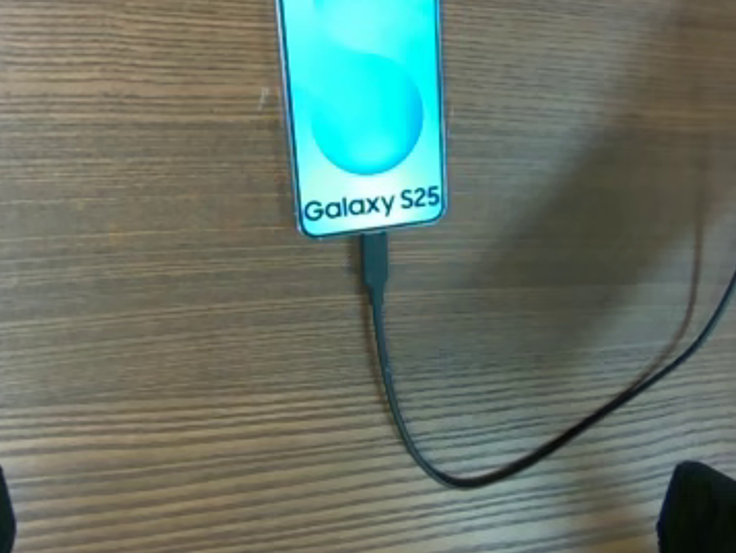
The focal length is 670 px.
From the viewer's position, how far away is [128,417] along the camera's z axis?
0.968ft

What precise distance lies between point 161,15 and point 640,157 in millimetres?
245

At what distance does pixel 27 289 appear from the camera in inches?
10.54

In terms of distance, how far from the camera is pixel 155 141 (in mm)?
270

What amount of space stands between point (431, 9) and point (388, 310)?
0.454ft

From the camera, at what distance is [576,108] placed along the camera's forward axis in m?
0.33

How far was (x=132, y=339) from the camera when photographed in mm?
287

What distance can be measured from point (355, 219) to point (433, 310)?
6.6 centimetres

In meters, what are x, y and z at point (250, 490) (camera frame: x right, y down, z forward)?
(-0.057, 0.103, 0.324)

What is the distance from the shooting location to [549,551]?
0.40 metres

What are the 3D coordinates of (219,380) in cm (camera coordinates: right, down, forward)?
(-6.8, 4.8, 30.5)

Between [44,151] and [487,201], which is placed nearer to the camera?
[44,151]

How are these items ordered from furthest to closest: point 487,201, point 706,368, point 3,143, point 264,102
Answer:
point 706,368, point 487,201, point 264,102, point 3,143

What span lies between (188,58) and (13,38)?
65 millimetres

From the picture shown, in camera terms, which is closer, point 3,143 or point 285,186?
point 3,143

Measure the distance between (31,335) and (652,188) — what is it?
311mm

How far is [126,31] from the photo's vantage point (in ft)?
0.84

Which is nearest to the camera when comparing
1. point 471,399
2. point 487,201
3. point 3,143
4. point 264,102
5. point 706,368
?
point 3,143

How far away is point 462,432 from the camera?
1.174 feet

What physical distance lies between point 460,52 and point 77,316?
8.08 inches

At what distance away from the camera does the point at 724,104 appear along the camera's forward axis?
0.36 metres

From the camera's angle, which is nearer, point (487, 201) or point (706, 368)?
point (487, 201)

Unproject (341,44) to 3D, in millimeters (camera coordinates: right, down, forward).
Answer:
(-12, -97, 278)
